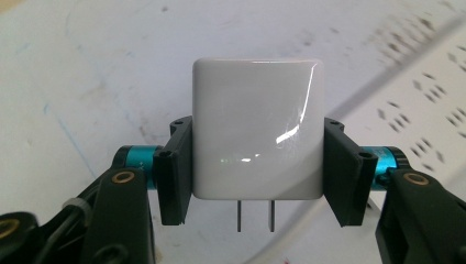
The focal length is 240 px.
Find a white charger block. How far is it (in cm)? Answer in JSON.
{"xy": [257, 101], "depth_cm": 8.8}
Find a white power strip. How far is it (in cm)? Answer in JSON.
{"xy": [410, 118], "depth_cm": 19.3}
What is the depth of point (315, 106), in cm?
8.9
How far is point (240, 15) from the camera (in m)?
0.24
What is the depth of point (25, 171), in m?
0.21
